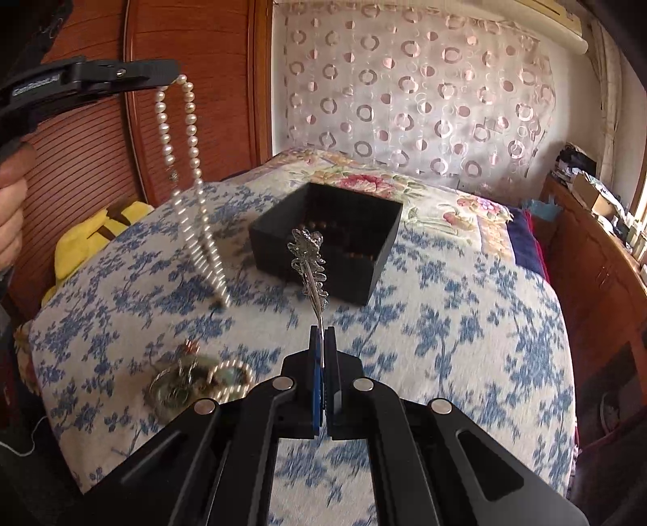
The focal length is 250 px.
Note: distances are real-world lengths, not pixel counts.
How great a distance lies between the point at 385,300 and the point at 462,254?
0.494 feet

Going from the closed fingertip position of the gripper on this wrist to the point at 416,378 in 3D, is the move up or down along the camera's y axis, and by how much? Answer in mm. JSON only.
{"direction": "down", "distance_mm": 49}

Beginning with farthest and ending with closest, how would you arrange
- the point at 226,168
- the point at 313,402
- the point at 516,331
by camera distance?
the point at 226,168, the point at 516,331, the point at 313,402

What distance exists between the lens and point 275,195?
1.331 ft

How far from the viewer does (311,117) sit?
1906mm

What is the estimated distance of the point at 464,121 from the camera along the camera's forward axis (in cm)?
140.9

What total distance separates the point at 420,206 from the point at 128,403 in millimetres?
1146

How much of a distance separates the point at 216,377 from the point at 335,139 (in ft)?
7.191

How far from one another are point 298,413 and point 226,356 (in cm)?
14.4

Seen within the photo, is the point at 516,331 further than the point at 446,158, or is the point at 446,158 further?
the point at 446,158

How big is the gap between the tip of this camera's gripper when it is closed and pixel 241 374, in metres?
0.094

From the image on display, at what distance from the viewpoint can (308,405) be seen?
0.244ft

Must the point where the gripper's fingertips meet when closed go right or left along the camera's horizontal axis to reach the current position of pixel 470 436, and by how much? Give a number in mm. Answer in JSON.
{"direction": "right", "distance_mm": 42}

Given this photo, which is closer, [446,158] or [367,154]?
[446,158]

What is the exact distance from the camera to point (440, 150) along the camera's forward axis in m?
1.652

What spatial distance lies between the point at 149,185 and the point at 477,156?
83.60 inches

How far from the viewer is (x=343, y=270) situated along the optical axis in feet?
0.699

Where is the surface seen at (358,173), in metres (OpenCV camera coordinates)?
(0.195, -0.534, 1.252)

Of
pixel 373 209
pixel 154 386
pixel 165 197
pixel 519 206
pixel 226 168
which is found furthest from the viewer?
pixel 519 206

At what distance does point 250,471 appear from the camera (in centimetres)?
4.4

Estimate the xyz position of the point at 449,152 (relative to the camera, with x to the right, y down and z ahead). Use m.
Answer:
(1.013, -0.961, 1.627)

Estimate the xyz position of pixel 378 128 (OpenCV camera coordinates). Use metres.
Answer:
(0.459, -1.184, 1.752)

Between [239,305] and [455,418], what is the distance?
0.214 meters

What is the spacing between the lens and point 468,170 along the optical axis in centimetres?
163.1

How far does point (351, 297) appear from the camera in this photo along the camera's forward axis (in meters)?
0.231

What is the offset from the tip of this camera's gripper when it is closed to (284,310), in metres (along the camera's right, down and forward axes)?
(-0.036, -0.002, 0.103)

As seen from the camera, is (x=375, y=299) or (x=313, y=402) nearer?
(x=313, y=402)
